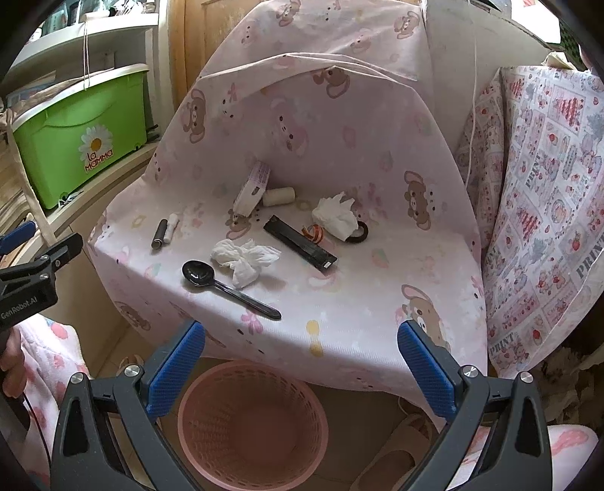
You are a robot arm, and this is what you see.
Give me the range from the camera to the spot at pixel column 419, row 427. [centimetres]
Close to 39.2 centimetres.

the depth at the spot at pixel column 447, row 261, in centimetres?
About 25.8 centimetres.

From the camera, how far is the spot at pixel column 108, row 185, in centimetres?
Maybe 42.7 centimetres.

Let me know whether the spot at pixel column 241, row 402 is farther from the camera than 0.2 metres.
yes

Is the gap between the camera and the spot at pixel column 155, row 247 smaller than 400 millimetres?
yes

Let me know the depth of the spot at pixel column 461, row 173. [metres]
Somewhere near 0.377 metres.

